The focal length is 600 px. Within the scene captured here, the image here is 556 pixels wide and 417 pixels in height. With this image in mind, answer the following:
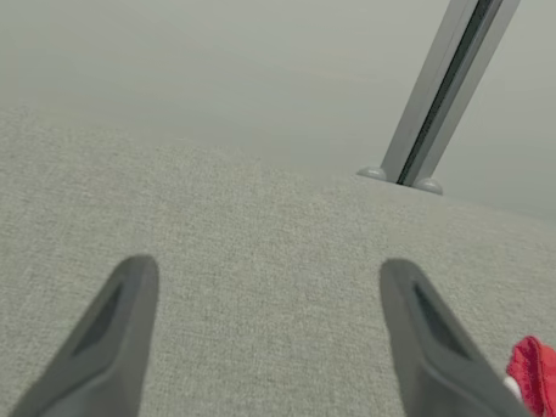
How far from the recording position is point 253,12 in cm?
63.6

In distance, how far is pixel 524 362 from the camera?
0.238 meters

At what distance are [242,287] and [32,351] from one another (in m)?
0.095

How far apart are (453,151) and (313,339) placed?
548 millimetres

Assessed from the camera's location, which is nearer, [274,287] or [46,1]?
[274,287]

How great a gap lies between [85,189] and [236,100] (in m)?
0.393

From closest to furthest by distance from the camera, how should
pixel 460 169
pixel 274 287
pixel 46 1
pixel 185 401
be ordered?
pixel 185 401, pixel 274 287, pixel 46 1, pixel 460 169

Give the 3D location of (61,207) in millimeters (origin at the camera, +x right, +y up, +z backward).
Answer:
(-106, 1, -292)

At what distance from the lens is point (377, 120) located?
0.707 m

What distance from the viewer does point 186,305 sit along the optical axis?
25.1 cm

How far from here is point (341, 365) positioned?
0.244 m

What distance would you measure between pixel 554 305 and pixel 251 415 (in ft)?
0.659

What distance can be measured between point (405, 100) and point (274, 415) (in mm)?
543

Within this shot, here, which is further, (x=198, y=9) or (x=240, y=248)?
(x=198, y=9)

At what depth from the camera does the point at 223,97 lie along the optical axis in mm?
685

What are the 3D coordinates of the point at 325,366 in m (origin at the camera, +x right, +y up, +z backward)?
(0.020, -0.065, -0.241)

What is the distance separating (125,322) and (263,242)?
0.727 feet

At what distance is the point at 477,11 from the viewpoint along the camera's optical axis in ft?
2.200

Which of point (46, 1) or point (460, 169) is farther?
point (460, 169)

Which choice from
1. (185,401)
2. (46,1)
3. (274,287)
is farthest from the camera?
(46,1)

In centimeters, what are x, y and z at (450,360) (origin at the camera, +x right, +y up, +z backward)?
(2.3, -2.1, -7.9)

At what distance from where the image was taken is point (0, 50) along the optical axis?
2.135 ft

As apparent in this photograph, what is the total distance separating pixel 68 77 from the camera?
66.8 cm
